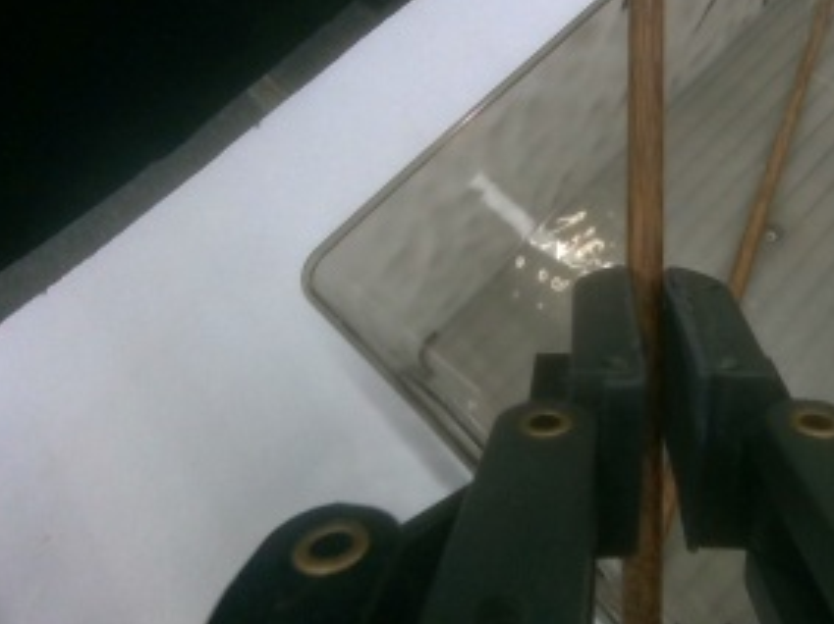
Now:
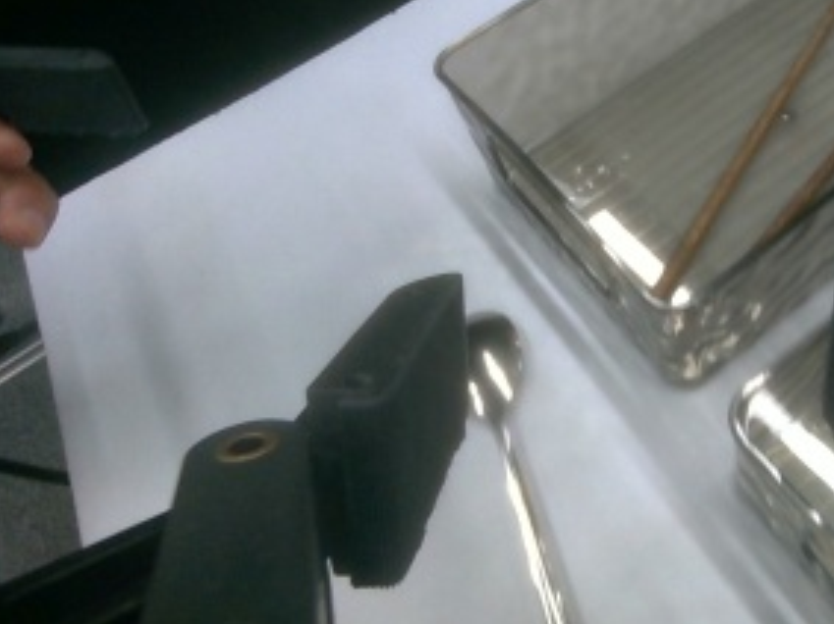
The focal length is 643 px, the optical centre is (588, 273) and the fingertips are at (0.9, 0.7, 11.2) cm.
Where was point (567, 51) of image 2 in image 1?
[482, 196]
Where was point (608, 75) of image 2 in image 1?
[539, 203]
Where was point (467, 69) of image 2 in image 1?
[348, 264]
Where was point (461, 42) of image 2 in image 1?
[336, 236]
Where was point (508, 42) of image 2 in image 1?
[401, 214]
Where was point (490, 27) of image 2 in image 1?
[374, 207]
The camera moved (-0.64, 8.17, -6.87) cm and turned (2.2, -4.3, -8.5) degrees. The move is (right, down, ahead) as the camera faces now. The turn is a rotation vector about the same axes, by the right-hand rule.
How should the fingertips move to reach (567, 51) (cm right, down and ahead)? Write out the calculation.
In image 1: (482, 196)
Lens distortion: small
Corrected for the turn = (482, 196) rotated by (-2.2, 4.3, 8.5) degrees = (542, 210)
Shift in y = 210 − 51 = 159 px
Pixels from centre = 210 − 273 = -63 px
Depth = (focal length × move down − pixels from centre × move ahead) ÷ shift = (643 × 8.17 − (-63) × (-6.87)) ÷ 159 = (5253.31 − 432.81) ÷ 159 = 4820.5 ÷ 159 = 30.3 cm
Right of the camera = (x − centre x) × depth ÷ focal length = (567 − 588) × 30.3 ÷ 643 = -1.0 cm
Down from the camera = (y − centre y) × depth ÷ focal length = (51 − 273) × 30.3 ÷ 643 = -10.5 cm
From the fingertips = (right, down, depth) − fingertips = (-1.0, -10.5, 30.3) − (0.9, 0.7, 11.2) = (-1.9, -11.2, 19.1) cm
Is that point where the fingertips would close? no
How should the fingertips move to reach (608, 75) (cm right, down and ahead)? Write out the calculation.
In image 1: (539, 203)
Lens distortion: small
Corrected for the turn = (539, 203) rotated by (-2.2, 4.3, 8.5) degrees = (596, 225)
Shift in y = 225 − 75 = 150 px
Pixels from centre = 225 − 273 = -48 px
Depth = (focal length × move down − pixels from centre × move ahead) ÷ shift = (643 × 8.17 − (-48) × (-6.87)) ÷ 150 = (5253.31 − 329.76) ÷ 150 = 4923.55 ÷ 150 = 32.8 cm
Right of the camera = (x − centre x) × depth ÷ focal length = (608 − 588) × 32.8 ÷ 643 = 1.0 cm
Down from the camera = (y − centre y) × depth ÷ focal length = (75 − 273) × 32.8 ÷ 643 = -10.1 cm
From the fingertips = (right, down, depth) − fingertips = (1.0, -10.1, 32.8) − (0.9, 0.7, 11.2) = (0.1, -10.8, 21.6) cm
Is that point where the fingertips would close? no
